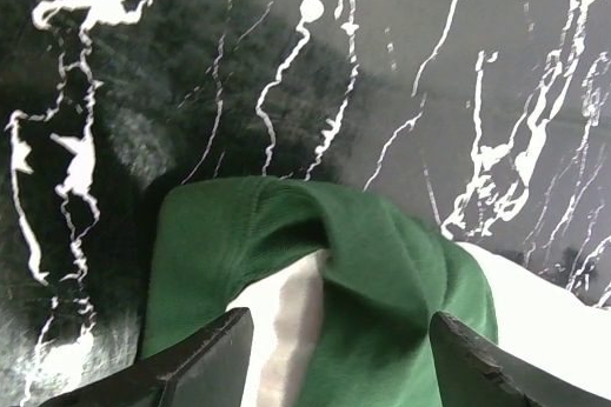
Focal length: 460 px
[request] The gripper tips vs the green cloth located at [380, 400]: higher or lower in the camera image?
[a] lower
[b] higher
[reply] [b]
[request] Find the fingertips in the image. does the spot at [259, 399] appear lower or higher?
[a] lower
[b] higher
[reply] [a]
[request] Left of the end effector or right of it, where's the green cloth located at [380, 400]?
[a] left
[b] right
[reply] [b]
